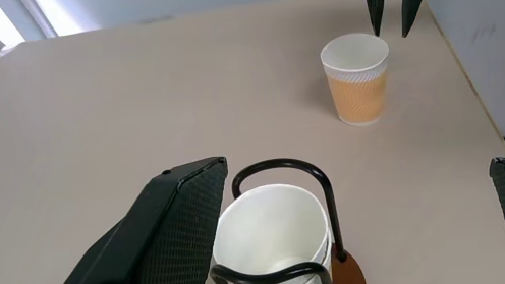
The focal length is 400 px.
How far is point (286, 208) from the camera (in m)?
0.26
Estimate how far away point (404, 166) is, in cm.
38.3
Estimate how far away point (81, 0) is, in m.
0.82
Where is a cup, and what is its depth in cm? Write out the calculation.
Position in the image: (353, 58)
Edges: (354, 34), (354, 124)
Apparent size = 124 - 34 = 90 px
Real size: about 9.5 cm
Distance = focal length * real size / apparent size = 400 * 9.5 / 90 = 42.2 cm
